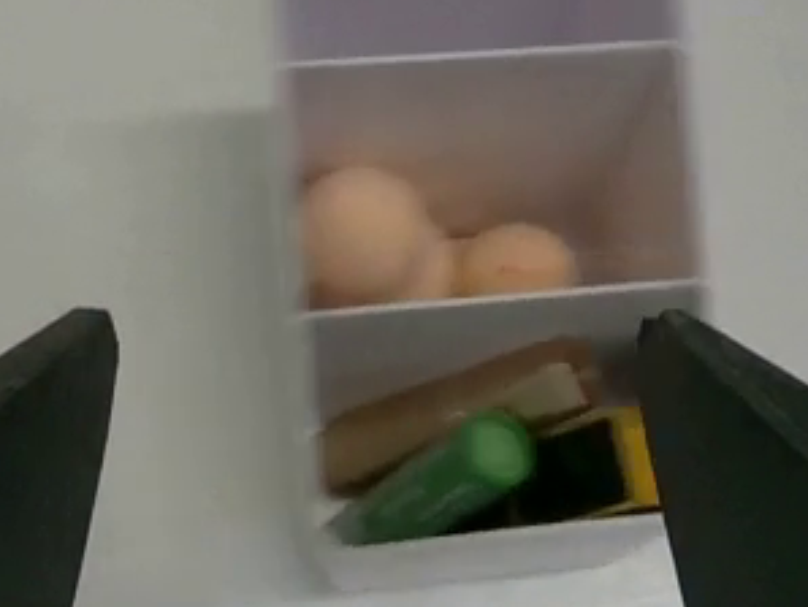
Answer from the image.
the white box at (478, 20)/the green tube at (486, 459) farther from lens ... the white box
